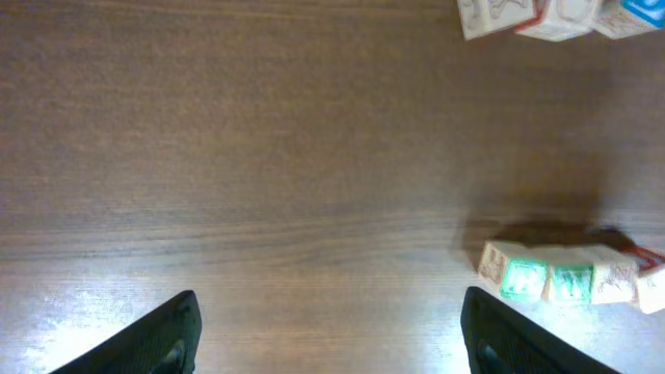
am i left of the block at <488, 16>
yes
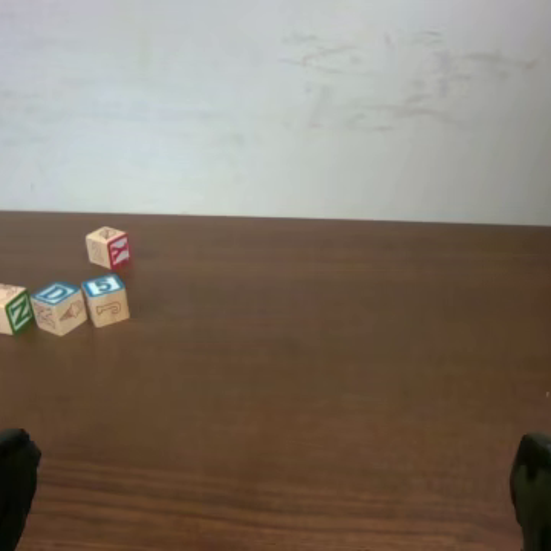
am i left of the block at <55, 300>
no
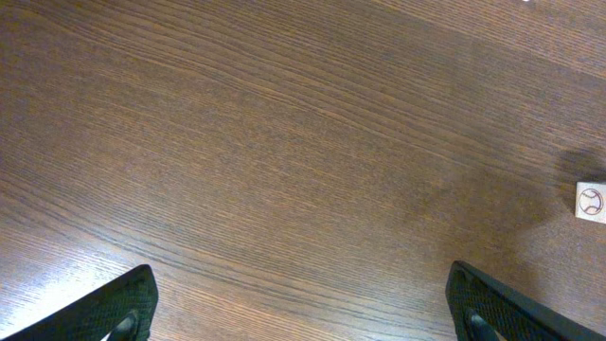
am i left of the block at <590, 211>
yes
